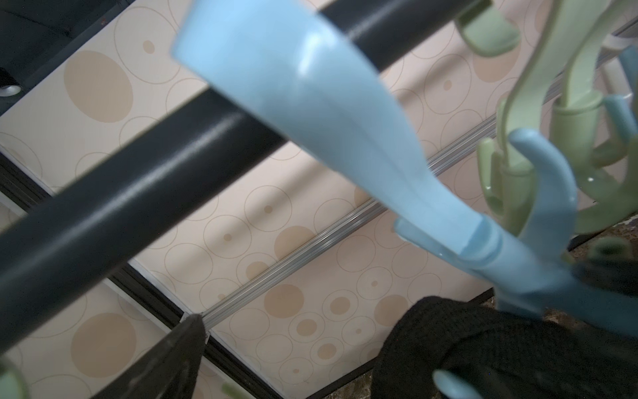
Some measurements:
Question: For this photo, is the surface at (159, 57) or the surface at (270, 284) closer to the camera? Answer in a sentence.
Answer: Of the surface at (159, 57) and the surface at (270, 284), the lower depth value goes to the surface at (159, 57).

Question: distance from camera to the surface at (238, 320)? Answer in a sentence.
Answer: Along the camera's viewing axis, the surface at (238, 320) is 58.2 centimeters out.

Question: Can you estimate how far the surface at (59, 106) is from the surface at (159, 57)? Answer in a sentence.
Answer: The real-world distance between the surface at (159, 57) and the surface at (59, 106) is approximately 19.1 centimeters.

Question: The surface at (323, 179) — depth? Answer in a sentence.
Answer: The image puts the surface at (323, 179) at a depth of 49.0 centimeters.

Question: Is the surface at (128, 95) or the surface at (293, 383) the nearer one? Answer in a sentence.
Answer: The nearer to the camera, of the surface at (128, 95) and the surface at (293, 383), is the surface at (128, 95).

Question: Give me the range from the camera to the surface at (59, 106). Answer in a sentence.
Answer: The image puts the surface at (59, 106) at a depth of 38.2 centimeters.

